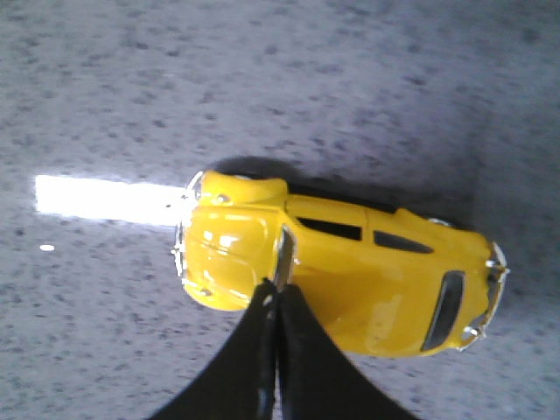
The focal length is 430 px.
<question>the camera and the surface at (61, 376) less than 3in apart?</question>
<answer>nope</answer>
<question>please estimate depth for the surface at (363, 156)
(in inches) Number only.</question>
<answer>5.7</answer>
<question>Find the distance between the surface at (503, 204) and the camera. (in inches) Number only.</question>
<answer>5.7</answer>
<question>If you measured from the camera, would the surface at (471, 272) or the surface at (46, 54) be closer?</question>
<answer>surface at (471, 272)</answer>
